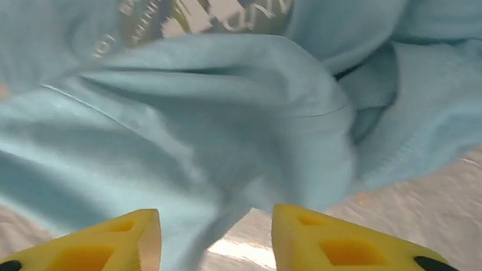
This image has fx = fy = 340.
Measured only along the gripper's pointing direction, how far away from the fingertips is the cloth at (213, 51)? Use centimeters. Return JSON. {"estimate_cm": 7.8}
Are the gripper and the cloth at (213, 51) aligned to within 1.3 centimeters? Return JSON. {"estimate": false}
